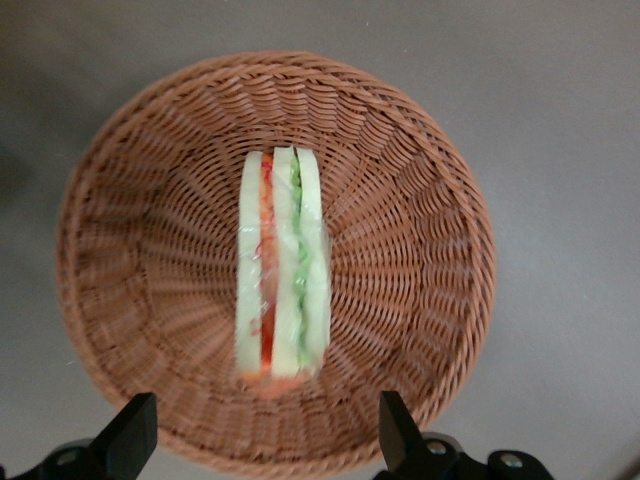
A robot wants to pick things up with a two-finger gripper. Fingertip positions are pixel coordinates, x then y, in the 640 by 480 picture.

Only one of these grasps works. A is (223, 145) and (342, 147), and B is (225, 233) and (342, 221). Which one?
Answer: B

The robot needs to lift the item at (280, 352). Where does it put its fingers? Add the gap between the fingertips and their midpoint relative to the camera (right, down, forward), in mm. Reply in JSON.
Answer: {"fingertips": [[227, 262], [348, 265]], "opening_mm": 74, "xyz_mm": [-22, 12, 240]}

